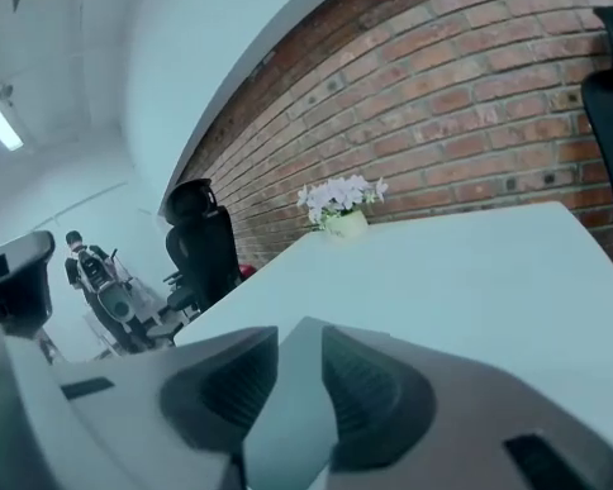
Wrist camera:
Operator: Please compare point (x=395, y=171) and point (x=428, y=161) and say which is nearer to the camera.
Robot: The closer one is point (x=428, y=161).
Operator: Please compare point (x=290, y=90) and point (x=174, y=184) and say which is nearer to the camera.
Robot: The closer one is point (x=290, y=90).
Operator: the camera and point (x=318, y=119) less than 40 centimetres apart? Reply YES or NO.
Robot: NO
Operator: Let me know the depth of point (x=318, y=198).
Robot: 48.9 centimetres, roughly.
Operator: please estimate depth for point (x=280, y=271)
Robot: Its depth is about 55.6 centimetres.
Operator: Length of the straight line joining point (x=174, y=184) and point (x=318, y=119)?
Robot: Around 162.7 centimetres, point to point.
